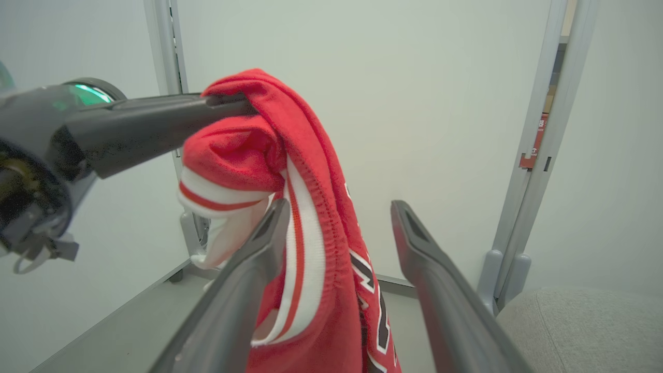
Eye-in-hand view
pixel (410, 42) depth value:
0.587 m
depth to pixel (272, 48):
0.690 m
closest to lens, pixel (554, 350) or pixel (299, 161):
pixel (299, 161)
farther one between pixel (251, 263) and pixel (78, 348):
pixel (78, 348)
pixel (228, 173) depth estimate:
0.105 m
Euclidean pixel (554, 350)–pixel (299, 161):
0.419 m
